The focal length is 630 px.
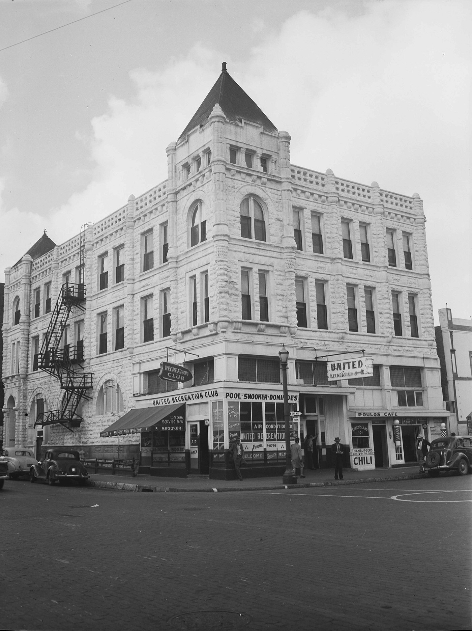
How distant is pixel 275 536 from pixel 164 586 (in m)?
3.85

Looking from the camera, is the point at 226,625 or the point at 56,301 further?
the point at 56,301

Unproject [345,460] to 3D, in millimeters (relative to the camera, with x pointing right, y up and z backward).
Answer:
(5195, -6913, -30141)

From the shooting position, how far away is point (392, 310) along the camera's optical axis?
34.1 m

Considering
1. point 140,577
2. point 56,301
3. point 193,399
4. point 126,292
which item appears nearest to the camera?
point 140,577

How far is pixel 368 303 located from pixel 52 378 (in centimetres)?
2063

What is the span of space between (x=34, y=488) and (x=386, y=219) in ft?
74.7

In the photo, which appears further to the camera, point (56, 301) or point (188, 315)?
point (56, 301)

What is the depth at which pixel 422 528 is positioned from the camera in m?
11.1

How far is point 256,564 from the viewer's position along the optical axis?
8.23 metres

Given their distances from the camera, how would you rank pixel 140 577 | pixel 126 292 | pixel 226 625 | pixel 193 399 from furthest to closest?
pixel 126 292
pixel 193 399
pixel 140 577
pixel 226 625

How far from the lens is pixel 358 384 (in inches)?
1256

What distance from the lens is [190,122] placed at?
33.2m

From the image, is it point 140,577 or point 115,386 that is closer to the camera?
point 140,577

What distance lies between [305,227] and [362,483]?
13261 millimetres

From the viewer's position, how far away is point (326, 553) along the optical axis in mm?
8945

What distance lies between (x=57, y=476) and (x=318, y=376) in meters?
12.6

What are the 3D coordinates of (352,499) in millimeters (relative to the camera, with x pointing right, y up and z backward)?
(3072, -4859, -16688)

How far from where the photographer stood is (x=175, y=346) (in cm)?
3008

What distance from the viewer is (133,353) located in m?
33.5

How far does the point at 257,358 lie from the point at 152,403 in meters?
6.09

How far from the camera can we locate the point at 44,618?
6043 mm

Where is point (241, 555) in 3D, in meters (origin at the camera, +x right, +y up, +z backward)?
(0.08, -3.37, -8.91)
